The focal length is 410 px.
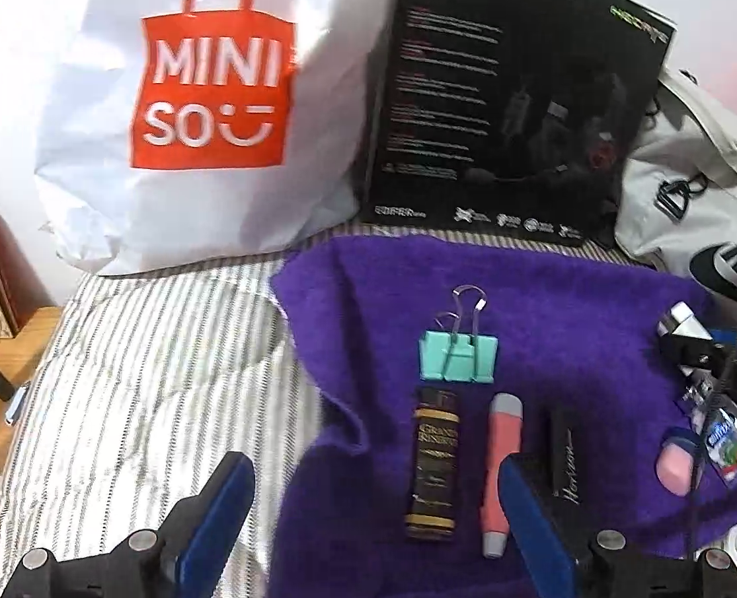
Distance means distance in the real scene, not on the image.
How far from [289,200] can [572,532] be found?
0.236 meters

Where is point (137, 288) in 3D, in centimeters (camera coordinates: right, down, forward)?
(-16.8, -1.2, 26.3)

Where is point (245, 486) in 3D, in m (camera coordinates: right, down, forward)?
(-0.034, 0.050, 0.099)

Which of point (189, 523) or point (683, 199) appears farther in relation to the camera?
point (683, 199)

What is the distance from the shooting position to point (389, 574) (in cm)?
13.3

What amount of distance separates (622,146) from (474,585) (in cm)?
32.8

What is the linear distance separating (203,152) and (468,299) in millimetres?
186

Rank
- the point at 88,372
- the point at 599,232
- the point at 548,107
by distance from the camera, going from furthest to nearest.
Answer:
1. the point at 599,232
2. the point at 548,107
3. the point at 88,372

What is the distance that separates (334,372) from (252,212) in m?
0.118

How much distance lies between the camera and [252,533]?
0.159 metres

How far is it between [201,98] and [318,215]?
0.128 meters

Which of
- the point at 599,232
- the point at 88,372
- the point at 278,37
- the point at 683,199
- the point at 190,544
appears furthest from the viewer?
the point at 599,232

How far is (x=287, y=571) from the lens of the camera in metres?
0.113

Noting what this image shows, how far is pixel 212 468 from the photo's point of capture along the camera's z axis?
17.9 cm

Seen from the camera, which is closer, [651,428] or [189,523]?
[189,523]

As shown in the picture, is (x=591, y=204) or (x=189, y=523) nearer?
(x=189, y=523)

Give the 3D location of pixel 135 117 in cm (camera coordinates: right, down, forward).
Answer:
(-12.5, -10.3, 17.8)

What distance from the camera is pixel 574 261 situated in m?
0.269

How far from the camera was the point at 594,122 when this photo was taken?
0.257m

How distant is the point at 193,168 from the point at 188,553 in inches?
7.60

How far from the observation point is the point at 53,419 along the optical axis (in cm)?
18.2

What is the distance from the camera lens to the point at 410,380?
8.70 inches

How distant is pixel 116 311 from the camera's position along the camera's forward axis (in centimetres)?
24.4
